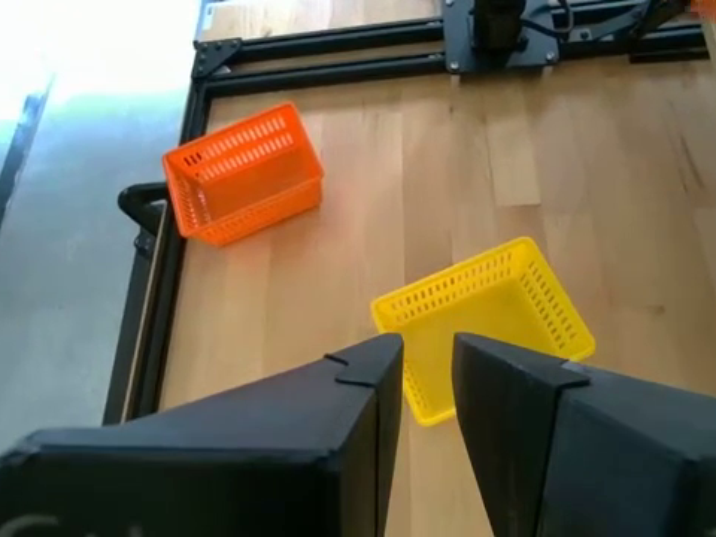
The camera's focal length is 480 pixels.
Which lies at a shorter distance from the camera: the surface at <563, 214> or the surface at <96, 39>? Tell me briefly.
The surface at <563, 214>.
Kindly provide the distance between the surface at <227, 470> and the surface at <118, 328>. Tell me briefly.
Roughly 1.571 m in a straight line.
hey which is further back, the surface at <118, 328> or the surface at <227, 470>
Answer in a sentence.
My answer is the surface at <118, 328>.
Is the surface at <149, 54> more in the foreground than the surface at <549, 237>? Write 1 for yes and 0 for no.
0
